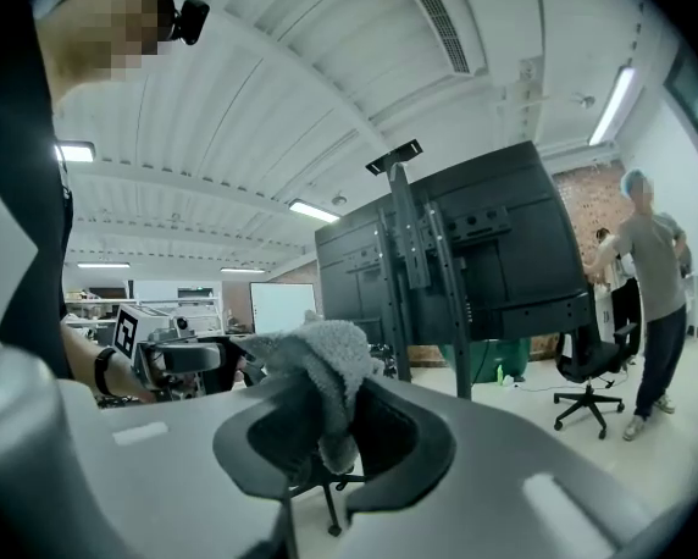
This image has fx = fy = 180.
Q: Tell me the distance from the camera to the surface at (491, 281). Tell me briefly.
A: About 55.1cm from the camera.
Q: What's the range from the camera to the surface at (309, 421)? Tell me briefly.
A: The surface at (309, 421) sits about 8.5cm away.
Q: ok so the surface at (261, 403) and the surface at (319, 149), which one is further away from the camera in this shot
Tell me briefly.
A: My answer is the surface at (319, 149).
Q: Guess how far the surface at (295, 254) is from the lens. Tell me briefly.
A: 444.8cm from the camera.
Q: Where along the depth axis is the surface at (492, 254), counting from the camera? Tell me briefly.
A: Close to 55.2cm.
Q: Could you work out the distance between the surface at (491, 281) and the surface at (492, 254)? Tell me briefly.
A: That's roughly 9.3cm.
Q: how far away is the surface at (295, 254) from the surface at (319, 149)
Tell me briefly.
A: roughly 297.9cm
